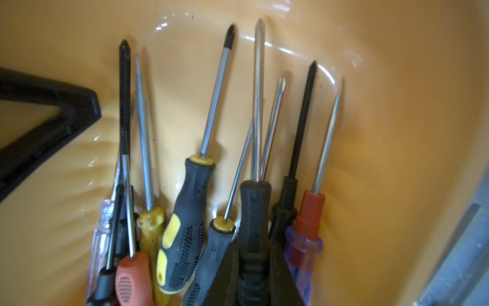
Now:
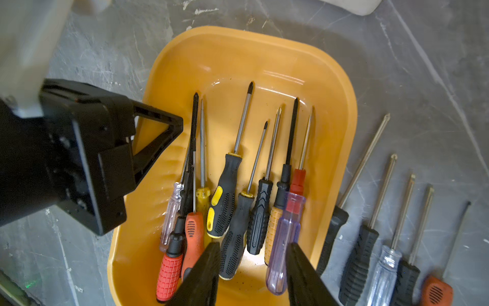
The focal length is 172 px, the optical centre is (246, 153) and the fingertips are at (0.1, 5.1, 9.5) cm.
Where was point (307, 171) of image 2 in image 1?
[327, 195]
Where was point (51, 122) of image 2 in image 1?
out of view
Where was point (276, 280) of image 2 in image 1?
out of view
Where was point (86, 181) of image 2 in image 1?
out of view
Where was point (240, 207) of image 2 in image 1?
[212, 247]
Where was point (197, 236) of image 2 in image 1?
[138, 299]
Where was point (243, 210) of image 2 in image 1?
[217, 252]
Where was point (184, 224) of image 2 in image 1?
[114, 281]
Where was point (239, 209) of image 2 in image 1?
[211, 250]
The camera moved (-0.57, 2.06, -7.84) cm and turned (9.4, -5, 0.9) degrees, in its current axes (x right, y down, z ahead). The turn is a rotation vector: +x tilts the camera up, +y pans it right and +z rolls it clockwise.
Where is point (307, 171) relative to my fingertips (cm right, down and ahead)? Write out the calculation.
Same point in image 1: (327, 195)
Lens distortion: small
Without the rotation = (327, 195) rotated by (-9.4, 5, -0.9) degrees = (353, 228)
Disparity in y = 228 − 171 = 57 px
Pixels from centre = 228 − 153 = 75 px
Depth = (focal length × move down − pixels from centre × move ahead) / disparity = (172 × 2.06 − 75 × (-7.84)) / 57 = (354.32 − (-588)) / 57 = 942.32 / 57 = 16.5 cm
Right of the camera = (x − centre x) × depth / focal length = (307 − 246) × 16.5 / 172 = 5.9 cm
Down from the camera = (y − centre y) × depth / focal length = (171 − 153) × 16.5 / 172 = 1.7 cm
From the fingertips = (right, down, depth) − fingertips = (5.9, 1.7, 16.5) − (0.1, 5.1, 9.5) = (5.8, -3.4, 7.0) cm
Is that point where the fingertips would close? no
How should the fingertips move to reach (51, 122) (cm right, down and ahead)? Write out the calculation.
Same point in image 1: out of view, so can't triangulate
Depth ≈ 8.1 cm
Right of the camera = (x − centre x) × depth / focal length = (51 − 246) × 8.1 / 172 = -9.2 cm
Down from the camera = (y − centre y) × depth / focal length = (122 − 153) × 8.1 / 172 = -1.5 cm
From the fingertips = (right, down, depth) − fingertips = (-9.2, -1.5, 8.1) − (0.1, 5.1, 9.5) = (-9.3, -6.6, -1.4) cm
Is that point where the fingertips would close? no
